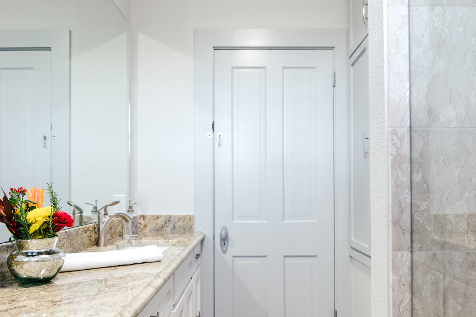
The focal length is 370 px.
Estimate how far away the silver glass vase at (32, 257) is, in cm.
105.3
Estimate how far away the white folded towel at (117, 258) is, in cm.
133.7
